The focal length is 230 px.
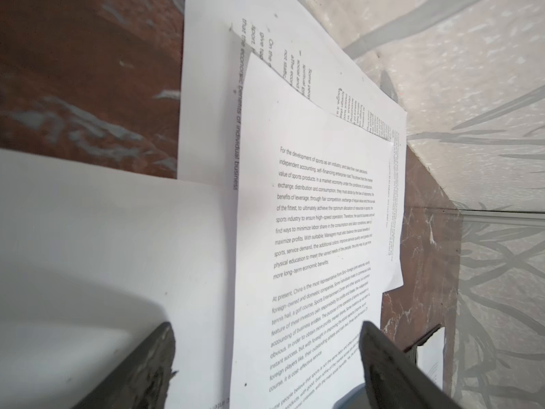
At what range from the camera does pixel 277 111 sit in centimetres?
13.3

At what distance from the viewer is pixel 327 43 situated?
0.17 m

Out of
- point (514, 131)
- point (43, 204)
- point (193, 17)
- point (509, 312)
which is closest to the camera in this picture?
point (43, 204)

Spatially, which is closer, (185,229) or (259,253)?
(185,229)

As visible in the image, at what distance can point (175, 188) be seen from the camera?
3.67 inches

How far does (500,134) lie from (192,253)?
0.43m

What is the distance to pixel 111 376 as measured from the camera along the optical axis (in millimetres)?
65

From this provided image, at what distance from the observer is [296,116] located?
14.6 cm

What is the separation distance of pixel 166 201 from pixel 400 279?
32.4 centimetres

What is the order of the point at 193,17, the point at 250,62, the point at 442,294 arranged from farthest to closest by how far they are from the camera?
1. the point at 442,294
2. the point at 250,62
3. the point at 193,17

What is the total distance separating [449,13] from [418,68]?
56 mm

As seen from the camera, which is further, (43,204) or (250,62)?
(250,62)

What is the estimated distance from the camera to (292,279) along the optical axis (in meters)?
0.15

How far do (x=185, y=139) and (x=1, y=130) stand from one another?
0.169 ft

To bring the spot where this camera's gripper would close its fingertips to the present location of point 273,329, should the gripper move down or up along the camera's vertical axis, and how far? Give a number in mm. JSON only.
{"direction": "down", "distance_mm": 19}

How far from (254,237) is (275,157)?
0.147ft

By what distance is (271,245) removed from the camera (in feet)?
0.44

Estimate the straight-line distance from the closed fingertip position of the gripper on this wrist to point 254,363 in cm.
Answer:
4.7

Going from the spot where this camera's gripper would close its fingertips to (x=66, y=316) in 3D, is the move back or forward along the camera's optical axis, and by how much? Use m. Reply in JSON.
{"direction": "back", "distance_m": 0.024}

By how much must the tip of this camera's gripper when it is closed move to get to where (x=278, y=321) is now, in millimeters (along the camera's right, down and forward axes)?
(7, 16, 46)

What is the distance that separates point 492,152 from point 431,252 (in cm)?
18.4

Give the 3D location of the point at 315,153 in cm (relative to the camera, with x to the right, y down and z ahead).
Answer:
(3.0, -3.3, 16.2)

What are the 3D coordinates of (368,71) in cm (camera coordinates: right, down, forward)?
(9.5, -12.2, 22.9)

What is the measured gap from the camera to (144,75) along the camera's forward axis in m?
0.09

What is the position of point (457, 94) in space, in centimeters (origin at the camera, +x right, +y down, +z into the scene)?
(20.7, -11.5, 26.2)

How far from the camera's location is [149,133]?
0.09 m

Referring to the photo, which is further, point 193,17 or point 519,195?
point 519,195
